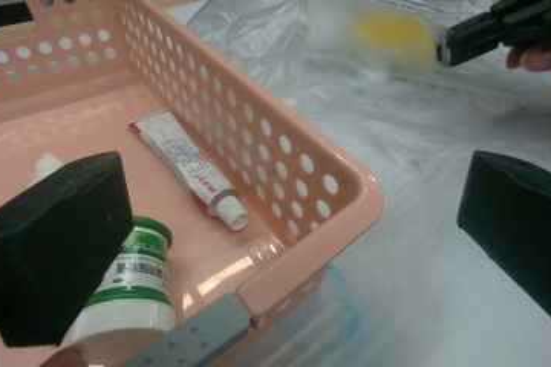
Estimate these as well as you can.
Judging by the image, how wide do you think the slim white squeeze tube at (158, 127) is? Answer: 21 millimetres
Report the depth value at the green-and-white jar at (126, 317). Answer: 128 millimetres
